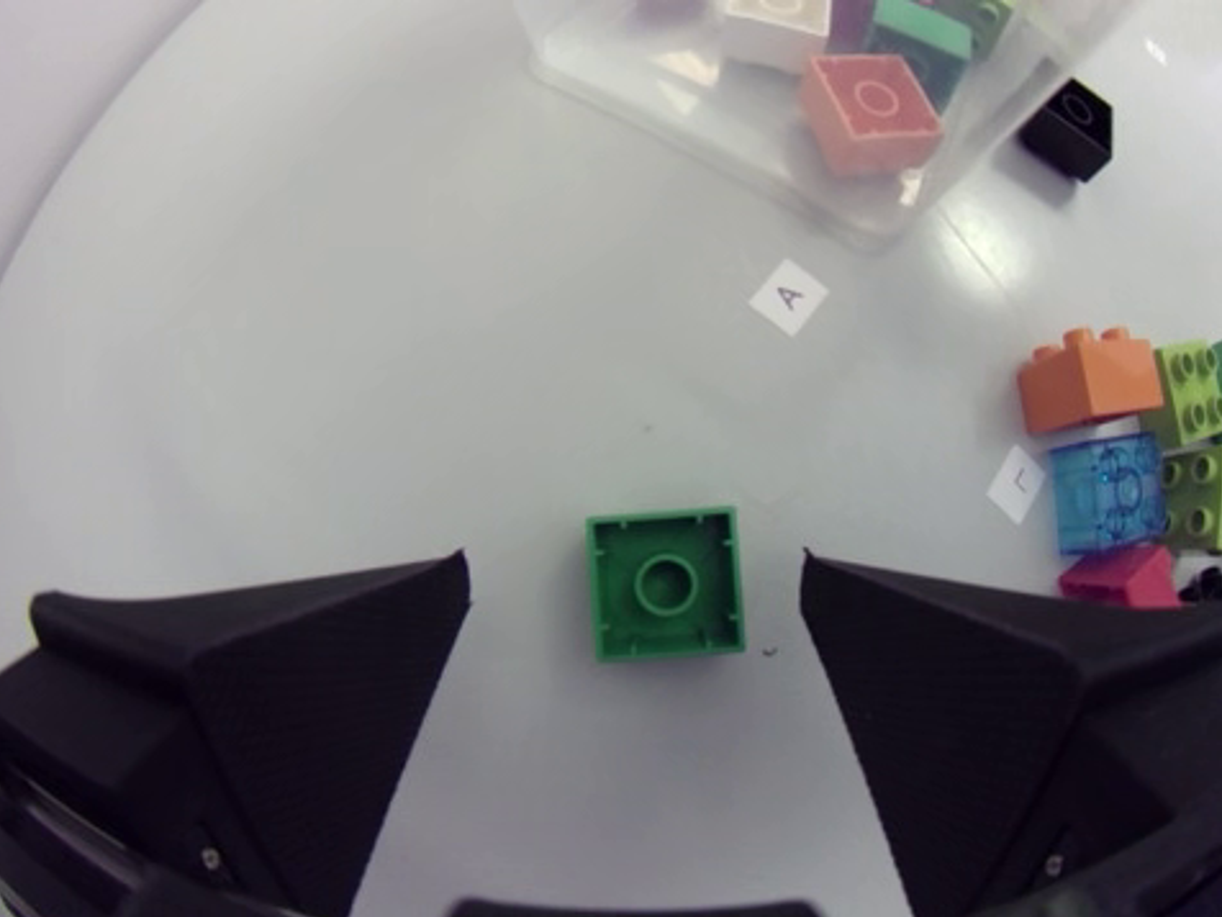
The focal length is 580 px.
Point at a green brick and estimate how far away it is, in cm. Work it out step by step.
Position in the image: (666, 586)
Edge pixels: (592, 589), (738, 579)
Size in the image = sqrt((738 - 592)^2 + (589 - 579)^2) = 146 px
Physical size: about 3.1 cm
Distance = focal length * physical size / size in the image = 580 * 3.1 / 146 = 12.3 cm
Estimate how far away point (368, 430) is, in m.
0.151
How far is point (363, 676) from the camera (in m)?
0.069
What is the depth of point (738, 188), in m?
0.157
